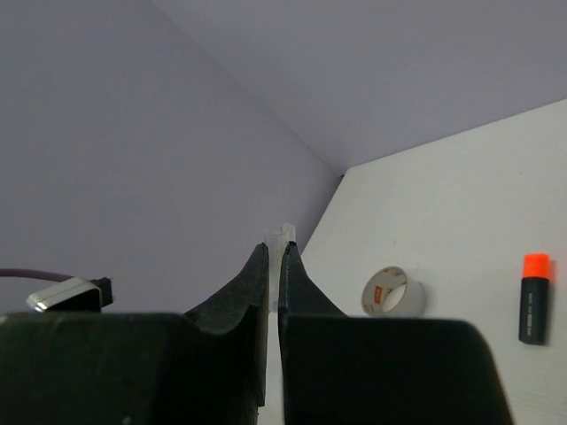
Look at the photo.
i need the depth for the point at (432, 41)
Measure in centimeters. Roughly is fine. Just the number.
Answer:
56
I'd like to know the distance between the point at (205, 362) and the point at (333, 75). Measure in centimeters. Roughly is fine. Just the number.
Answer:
74
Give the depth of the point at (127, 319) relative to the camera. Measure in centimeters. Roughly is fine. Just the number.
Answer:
3
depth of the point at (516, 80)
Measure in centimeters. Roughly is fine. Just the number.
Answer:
55
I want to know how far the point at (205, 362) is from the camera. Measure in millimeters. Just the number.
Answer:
47
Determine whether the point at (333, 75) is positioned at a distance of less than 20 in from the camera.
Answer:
No.
